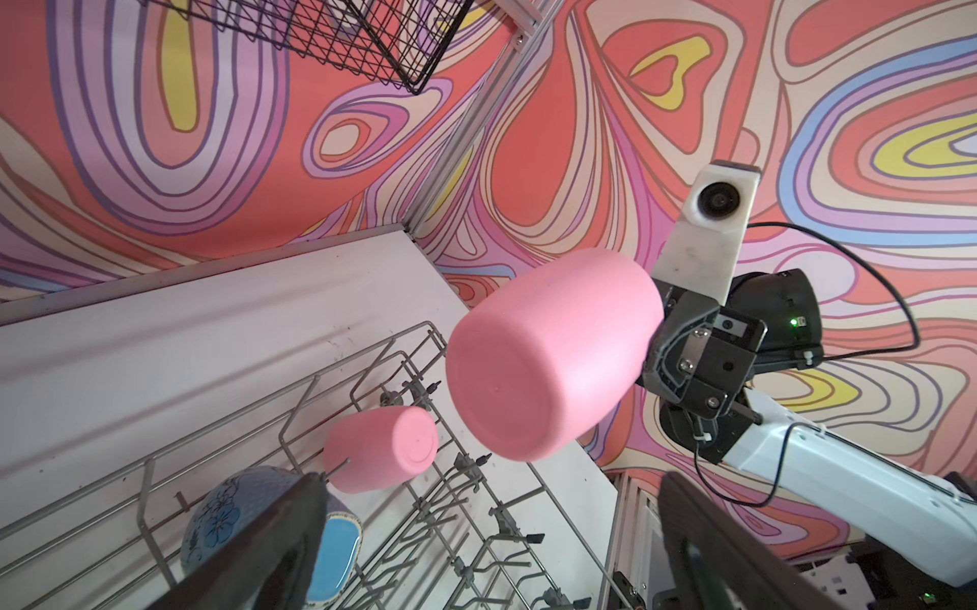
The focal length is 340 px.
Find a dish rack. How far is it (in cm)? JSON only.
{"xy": [466, 543], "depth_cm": 45.4}
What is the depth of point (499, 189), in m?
0.71
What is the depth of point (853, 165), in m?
0.46
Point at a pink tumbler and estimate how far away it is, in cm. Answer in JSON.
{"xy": [547, 348], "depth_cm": 11.9}
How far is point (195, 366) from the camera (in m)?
0.39
